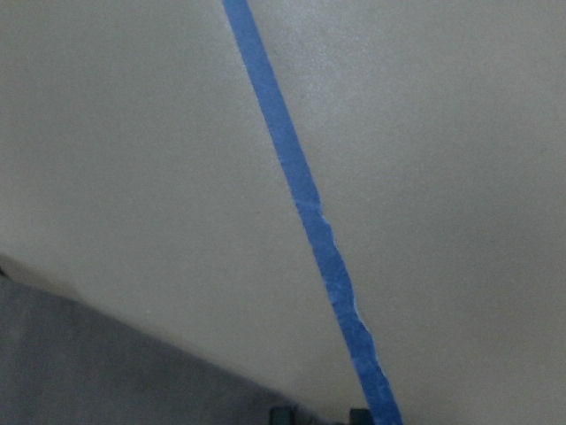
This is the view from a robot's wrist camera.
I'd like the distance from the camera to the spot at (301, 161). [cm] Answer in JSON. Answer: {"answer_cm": 16.7}
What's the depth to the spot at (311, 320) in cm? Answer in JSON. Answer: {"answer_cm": 16.1}
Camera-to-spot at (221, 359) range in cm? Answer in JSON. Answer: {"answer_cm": 16.4}
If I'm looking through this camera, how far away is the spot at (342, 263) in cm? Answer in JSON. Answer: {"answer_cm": 16.1}
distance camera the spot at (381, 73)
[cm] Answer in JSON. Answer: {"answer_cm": 16.7}
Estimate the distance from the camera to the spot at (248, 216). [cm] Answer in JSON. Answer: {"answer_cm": 16.8}
